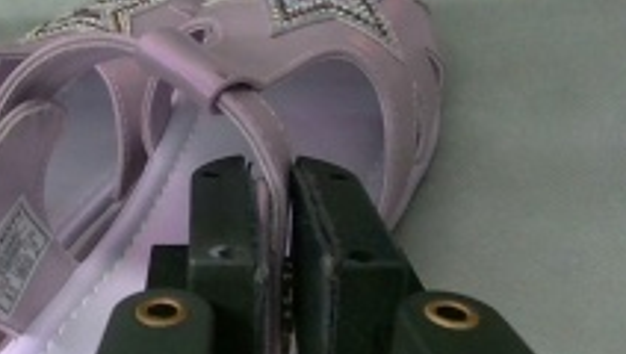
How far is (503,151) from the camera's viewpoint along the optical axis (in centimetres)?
16.8

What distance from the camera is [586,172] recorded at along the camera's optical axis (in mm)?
159

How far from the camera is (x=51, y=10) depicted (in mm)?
288

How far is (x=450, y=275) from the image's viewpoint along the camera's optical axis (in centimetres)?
14.9

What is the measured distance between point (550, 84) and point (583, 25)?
0.081 ft

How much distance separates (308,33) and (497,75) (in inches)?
2.84

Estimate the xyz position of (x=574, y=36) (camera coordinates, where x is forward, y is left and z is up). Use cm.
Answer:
(18.9, -7.0, 3.9)

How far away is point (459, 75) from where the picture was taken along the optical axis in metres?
0.190

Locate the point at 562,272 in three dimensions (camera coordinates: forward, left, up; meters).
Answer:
(0.144, -0.051, -0.020)

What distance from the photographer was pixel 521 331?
0.137 meters

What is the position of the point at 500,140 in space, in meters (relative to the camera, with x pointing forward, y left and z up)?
(0.171, -0.046, 0.009)

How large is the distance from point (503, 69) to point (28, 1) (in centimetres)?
23.4

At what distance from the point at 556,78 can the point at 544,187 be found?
0.122 ft

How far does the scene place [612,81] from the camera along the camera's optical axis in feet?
0.574

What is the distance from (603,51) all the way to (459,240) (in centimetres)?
7.0

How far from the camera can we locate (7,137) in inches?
4.46

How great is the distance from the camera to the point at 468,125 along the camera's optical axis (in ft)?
0.581
